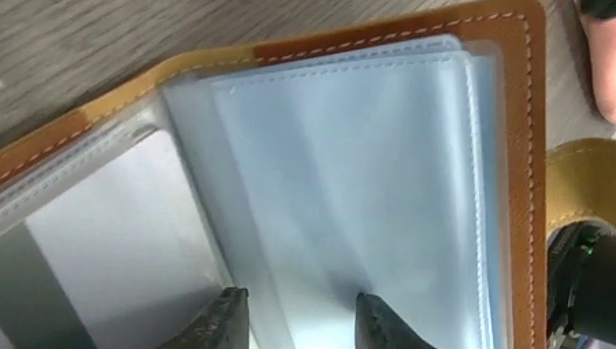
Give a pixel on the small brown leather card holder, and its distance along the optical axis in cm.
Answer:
(349,158), 12.4 cm

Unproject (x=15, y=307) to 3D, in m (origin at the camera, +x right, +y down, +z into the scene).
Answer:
(-0.051, 0.023, 0.102)

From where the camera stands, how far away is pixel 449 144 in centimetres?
12.0

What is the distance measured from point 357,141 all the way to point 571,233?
27.3cm

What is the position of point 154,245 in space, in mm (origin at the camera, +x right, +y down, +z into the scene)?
(-32, 15, 124)

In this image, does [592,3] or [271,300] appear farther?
[271,300]

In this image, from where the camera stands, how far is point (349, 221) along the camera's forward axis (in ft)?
0.431

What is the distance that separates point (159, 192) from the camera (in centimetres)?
12.4

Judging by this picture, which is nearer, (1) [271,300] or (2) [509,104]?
(2) [509,104]

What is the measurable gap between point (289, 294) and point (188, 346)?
1.84 inches

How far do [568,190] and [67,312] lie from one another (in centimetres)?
10.6

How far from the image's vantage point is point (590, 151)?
0.406ft

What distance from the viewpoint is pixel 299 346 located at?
0.493 feet

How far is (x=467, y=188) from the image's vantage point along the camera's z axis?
0.124m

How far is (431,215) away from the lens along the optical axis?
0.128 m

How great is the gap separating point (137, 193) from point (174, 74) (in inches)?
1.09

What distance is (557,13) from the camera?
0.931 ft
